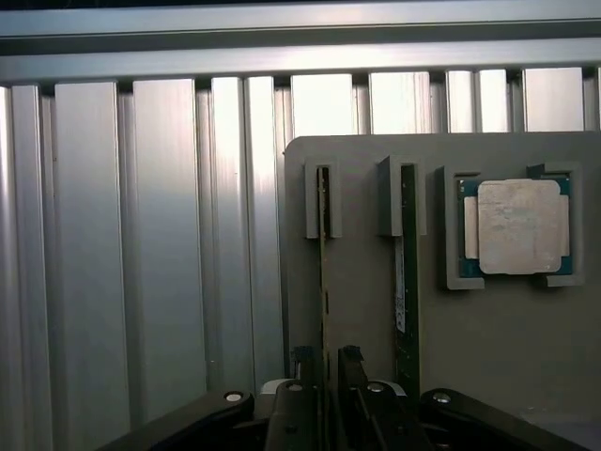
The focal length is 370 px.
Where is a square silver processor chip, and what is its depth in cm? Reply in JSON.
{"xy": [518, 228], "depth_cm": 16.7}
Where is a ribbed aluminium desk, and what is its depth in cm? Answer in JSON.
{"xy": [142, 264], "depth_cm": 18.6}
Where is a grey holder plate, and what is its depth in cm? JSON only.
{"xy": [362, 311], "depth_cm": 18.0}
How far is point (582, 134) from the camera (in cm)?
18.3
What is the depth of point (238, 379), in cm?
18.6
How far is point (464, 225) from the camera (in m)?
0.169
